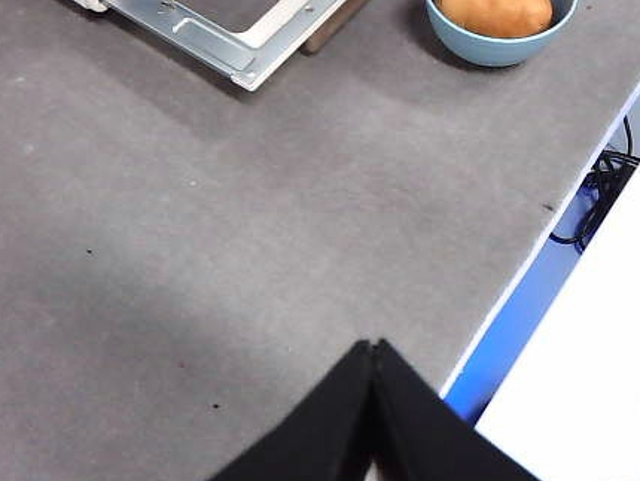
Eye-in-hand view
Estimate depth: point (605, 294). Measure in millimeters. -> 451 mm
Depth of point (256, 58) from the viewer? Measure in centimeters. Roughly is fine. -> 50 cm
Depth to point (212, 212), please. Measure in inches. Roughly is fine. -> 20 in
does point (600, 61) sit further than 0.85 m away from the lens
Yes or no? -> No
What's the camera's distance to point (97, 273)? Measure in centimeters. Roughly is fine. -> 48 cm
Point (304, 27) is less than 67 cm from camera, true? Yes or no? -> Yes
